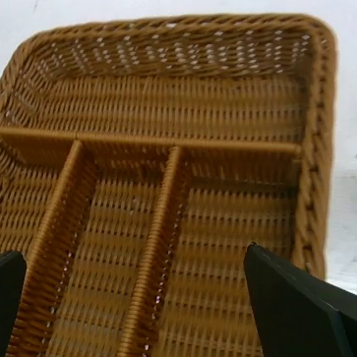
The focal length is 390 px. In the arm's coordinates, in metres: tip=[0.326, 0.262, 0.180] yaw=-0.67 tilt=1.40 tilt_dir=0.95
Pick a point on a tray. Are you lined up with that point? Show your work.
Tray: pixel (155, 115)
Going straight down, the gripper lands at: (198, 332)
Offset right in the image ~ -0.024 m
Offset up in the image ~ 0.199 m
Image right, in the arm's axes = (cos(yaw), sin(yaw)) = (cos(-0.67), sin(-0.67)) = (0.784, -0.621)
Image up, in the arm's axes = (-sin(yaw), cos(yaw)) = (0.621, 0.784)
Move = offset right * image right + offset up * image up = -0.024 * (0.784, -0.621) + 0.199 * (0.621, 0.784) = (0.105, 0.171) m
Target = tip + move = (0.326, 0.262) + (0.105, 0.171) = (0.431, 0.433) m
Distance to move = sqrt(0.105**2 + 0.171**2) = 0.201 m
Lined up (within 0.02 m)? 0.201 >= 0.02, so no
